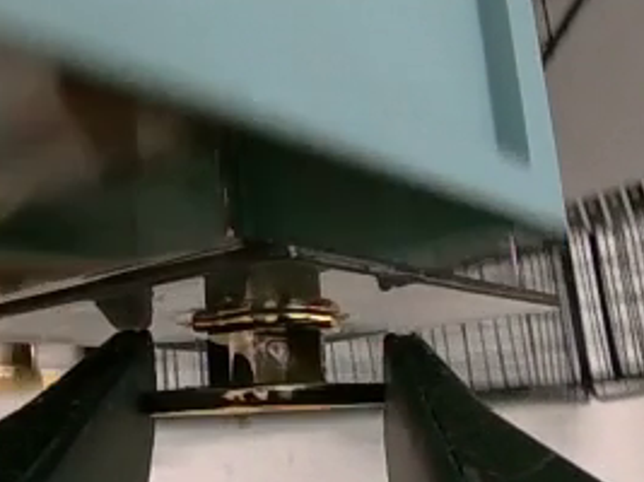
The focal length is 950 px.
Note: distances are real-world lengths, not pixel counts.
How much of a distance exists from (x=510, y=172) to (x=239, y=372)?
5.3cm

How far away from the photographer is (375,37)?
4.90 inches

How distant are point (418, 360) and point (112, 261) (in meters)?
0.047

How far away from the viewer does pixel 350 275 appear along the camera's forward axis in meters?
0.146

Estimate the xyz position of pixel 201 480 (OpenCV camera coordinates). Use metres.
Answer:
(-0.037, 0.074, 0.290)

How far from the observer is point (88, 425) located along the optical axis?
4.02 inches

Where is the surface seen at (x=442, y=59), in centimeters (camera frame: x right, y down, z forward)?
(1.8, -2.7, 14.3)

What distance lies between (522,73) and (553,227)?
27mm

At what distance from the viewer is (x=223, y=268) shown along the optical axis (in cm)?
12.9

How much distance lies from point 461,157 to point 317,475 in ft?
0.738

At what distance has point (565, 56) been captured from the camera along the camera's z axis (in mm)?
321

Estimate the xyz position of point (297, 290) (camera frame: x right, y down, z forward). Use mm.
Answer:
(-4, 8, 144)

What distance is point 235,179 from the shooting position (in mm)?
114

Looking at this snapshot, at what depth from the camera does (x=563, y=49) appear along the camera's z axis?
32.1 cm

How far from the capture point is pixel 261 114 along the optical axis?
0.321ft

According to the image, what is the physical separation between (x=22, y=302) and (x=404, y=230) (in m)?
0.061

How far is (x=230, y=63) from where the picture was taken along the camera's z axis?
0.310 ft
